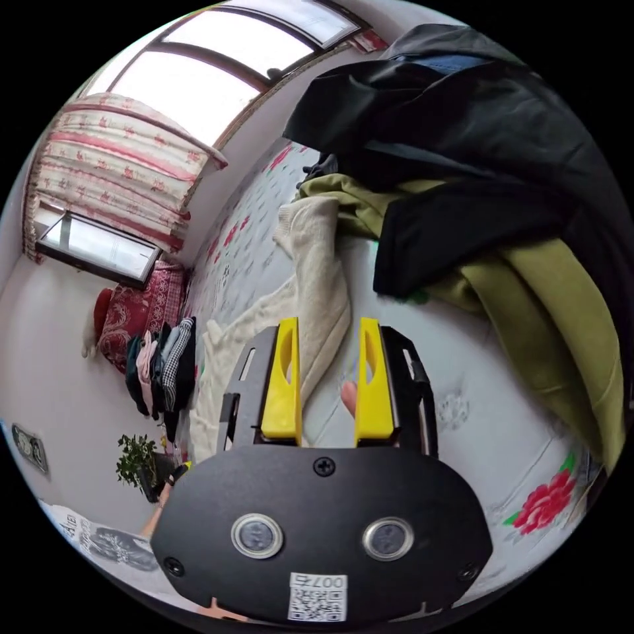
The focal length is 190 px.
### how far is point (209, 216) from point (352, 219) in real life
148 centimetres

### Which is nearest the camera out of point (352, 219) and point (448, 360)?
point (448, 360)

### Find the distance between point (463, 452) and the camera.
11 centimetres

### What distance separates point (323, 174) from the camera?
31 centimetres

